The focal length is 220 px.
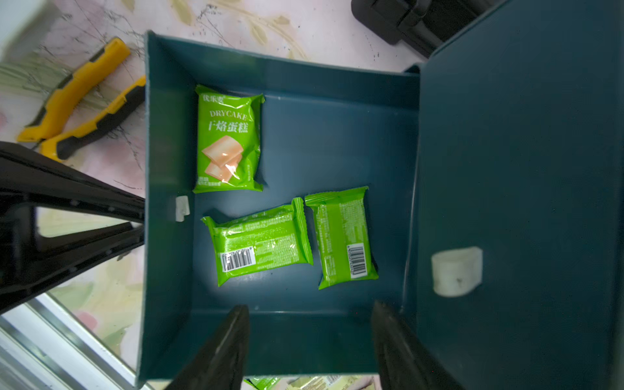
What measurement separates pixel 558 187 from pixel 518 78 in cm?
3.8

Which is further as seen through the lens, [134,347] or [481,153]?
[134,347]

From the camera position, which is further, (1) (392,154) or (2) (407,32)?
(2) (407,32)

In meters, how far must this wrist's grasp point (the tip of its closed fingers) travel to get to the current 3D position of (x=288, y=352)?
0.086

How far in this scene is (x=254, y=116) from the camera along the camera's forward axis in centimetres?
16.9

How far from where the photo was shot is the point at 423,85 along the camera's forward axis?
12.0 cm

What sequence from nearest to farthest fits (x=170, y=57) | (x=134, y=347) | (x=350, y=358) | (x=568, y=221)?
1. (x=568, y=221)
2. (x=170, y=57)
3. (x=350, y=358)
4. (x=134, y=347)

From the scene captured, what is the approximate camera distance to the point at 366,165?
0.192 meters

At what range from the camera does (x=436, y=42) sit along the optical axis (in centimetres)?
24.3

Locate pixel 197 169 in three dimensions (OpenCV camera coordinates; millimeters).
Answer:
(-88, -17, 171)

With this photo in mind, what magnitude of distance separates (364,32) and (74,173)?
0.985 feet

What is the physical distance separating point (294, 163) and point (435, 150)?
0.106 meters

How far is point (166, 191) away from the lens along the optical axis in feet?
0.444

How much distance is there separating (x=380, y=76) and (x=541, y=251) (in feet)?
0.368

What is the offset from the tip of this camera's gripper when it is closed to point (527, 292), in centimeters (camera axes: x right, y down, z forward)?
(7.5, -1.8, -2.0)

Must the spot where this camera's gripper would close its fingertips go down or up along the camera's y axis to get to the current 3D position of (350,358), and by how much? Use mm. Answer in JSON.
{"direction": "down", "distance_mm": 62}

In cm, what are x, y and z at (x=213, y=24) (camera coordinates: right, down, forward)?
(-10.2, -16.7, 23.3)

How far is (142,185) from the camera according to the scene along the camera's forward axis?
0.229m

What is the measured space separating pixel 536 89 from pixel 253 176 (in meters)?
0.156

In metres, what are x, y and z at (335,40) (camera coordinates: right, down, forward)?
(0.032, -0.169, 0.261)

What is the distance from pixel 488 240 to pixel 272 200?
5.56 inches

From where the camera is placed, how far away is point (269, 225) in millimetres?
171

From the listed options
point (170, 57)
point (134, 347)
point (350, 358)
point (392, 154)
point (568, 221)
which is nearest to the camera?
point (568, 221)

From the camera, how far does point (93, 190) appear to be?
0.377 ft

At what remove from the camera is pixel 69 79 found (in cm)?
19.9

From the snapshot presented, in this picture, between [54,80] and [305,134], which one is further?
[54,80]

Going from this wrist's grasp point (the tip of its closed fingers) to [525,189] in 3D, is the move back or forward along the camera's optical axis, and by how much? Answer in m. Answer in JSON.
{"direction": "back", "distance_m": 0.020}
